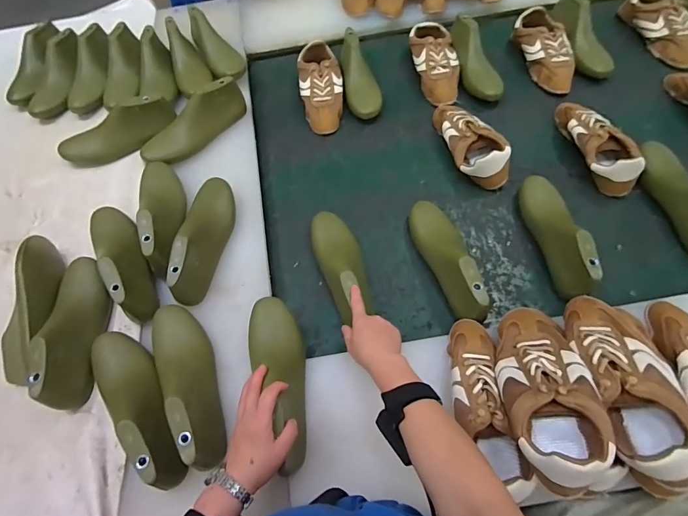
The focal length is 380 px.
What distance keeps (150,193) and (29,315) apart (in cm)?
29.2

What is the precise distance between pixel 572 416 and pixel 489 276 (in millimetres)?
286

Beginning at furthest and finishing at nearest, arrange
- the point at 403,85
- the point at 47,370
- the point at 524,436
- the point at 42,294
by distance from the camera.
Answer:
the point at 403,85, the point at 42,294, the point at 47,370, the point at 524,436

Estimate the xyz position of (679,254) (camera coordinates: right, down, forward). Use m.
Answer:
(0.621, -0.006, 0.738)

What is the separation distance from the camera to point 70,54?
0.909 m

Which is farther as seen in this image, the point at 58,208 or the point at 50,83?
the point at 50,83

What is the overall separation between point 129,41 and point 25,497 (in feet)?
3.155

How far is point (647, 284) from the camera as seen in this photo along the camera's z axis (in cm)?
69.8

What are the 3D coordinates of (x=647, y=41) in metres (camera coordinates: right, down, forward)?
(0.757, -0.541, 1.005)

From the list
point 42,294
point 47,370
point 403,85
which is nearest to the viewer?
point 47,370

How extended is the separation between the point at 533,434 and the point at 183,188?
2.381ft

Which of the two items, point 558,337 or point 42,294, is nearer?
point 558,337

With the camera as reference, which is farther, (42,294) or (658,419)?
(42,294)

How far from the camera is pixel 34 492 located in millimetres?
511

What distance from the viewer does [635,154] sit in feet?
2.523

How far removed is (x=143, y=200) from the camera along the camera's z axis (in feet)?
2.310

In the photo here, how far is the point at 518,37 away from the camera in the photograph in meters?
0.985

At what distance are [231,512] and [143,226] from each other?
0.459 metres

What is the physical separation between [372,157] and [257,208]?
28.9cm

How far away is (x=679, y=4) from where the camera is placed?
962 millimetres

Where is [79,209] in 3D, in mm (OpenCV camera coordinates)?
(-547, -100, 753)

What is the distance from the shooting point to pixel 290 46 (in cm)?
101.2

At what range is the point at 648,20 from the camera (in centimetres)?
99.7
